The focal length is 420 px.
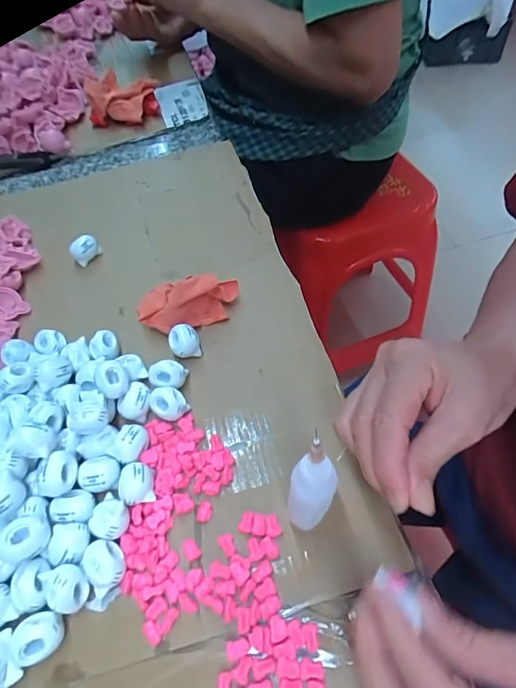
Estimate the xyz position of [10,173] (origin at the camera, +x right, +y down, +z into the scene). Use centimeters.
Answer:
(-28.2, -19.5, 48.4)

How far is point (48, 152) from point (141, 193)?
0.151 meters

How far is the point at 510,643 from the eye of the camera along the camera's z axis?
168 mm

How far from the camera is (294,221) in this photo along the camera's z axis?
70.3 centimetres

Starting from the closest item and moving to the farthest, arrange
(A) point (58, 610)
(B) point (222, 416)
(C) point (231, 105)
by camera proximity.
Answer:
(A) point (58, 610) < (B) point (222, 416) < (C) point (231, 105)

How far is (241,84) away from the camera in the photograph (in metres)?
0.588

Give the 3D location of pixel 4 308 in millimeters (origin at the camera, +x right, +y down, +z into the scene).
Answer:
(-210, -30, 352)

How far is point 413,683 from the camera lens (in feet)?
0.525

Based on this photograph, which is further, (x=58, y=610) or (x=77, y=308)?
(x=77, y=308)

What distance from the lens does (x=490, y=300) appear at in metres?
0.326

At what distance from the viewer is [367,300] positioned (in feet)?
4.780

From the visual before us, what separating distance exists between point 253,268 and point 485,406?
0.221 metres

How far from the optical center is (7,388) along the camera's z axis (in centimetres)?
28.1

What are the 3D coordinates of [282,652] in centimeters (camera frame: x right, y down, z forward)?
(1.3, 15.8, 21.7)

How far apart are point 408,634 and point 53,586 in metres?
0.173

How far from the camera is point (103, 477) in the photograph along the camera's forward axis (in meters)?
0.261

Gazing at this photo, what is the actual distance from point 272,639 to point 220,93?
0.647 m

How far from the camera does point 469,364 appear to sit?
217mm

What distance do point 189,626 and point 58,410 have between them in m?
0.151

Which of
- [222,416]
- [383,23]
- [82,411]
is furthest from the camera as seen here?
[383,23]

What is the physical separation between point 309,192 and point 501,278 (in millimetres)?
374

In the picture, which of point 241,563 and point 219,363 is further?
point 219,363

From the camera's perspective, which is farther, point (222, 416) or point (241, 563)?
point (222, 416)
